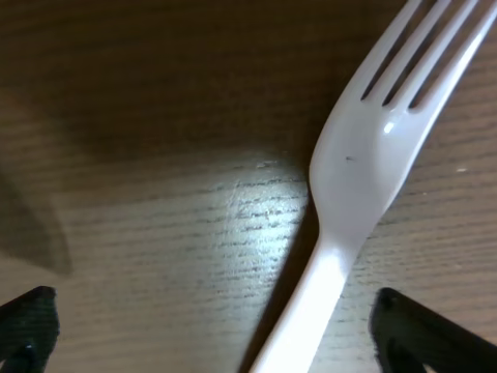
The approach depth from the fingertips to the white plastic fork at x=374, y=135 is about 1 cm.
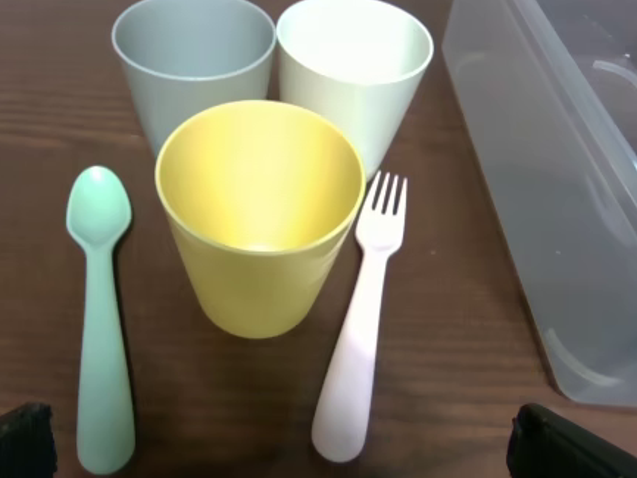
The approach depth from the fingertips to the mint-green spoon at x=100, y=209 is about 16 cm.
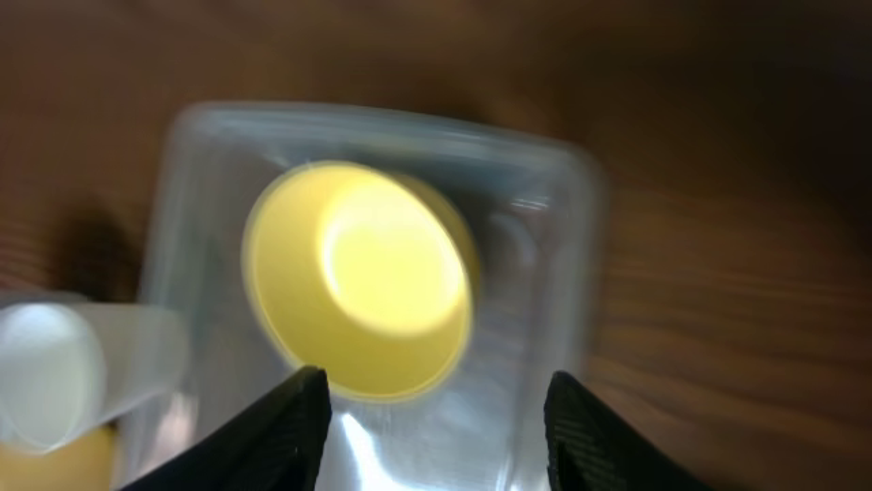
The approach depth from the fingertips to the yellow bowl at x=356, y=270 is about 14 cm.
